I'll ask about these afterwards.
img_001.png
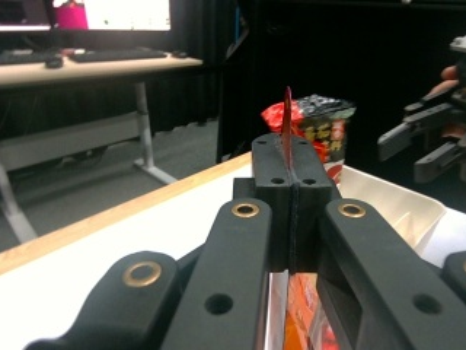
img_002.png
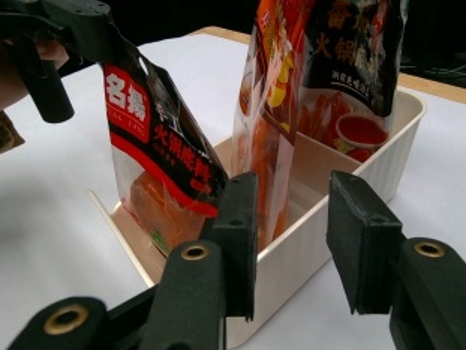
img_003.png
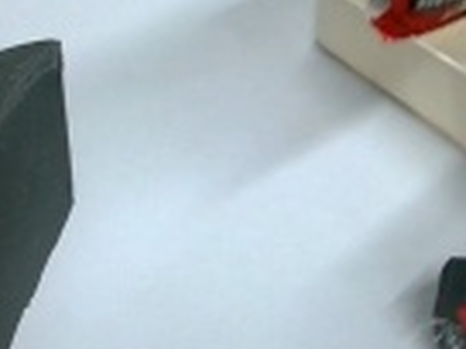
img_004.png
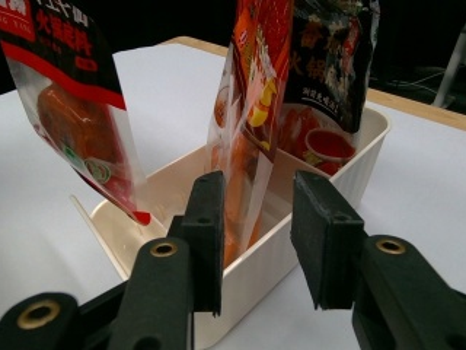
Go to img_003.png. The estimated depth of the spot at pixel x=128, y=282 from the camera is 320 millimetres.
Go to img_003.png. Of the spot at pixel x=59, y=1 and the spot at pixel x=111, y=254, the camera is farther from the spot at pixel x=59, y=1.
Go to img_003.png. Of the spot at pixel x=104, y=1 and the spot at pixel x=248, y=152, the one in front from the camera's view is the spot at pixel x=248, y=152.
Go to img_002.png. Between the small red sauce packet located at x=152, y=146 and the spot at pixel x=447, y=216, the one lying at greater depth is the spot at pixel x=447, y=216.
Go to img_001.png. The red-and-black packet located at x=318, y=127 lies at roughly 476 millimetres from the camera.
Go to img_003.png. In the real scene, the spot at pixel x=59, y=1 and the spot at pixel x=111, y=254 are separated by 192 millimetres, point to point.
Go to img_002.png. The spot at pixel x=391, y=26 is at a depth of 173 millimetres.
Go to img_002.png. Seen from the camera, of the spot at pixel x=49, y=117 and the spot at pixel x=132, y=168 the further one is the spot at pixel x=49, y=117.
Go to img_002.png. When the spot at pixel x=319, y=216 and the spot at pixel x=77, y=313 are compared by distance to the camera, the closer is the spot at pixel x=77, y=313.
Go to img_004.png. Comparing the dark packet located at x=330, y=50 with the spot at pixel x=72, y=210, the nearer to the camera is the dark packet located at x=330, y=50.
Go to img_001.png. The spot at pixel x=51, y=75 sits 1178 millimetres from the camera.
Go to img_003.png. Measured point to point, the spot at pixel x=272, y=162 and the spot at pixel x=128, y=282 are 100 millimetres apart.
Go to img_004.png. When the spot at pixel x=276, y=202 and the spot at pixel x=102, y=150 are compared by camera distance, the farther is the spot at pixel x=276, y=202.
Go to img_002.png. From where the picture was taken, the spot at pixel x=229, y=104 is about 463 millimetres away.
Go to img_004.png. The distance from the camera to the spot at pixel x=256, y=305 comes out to 239 millimetres.
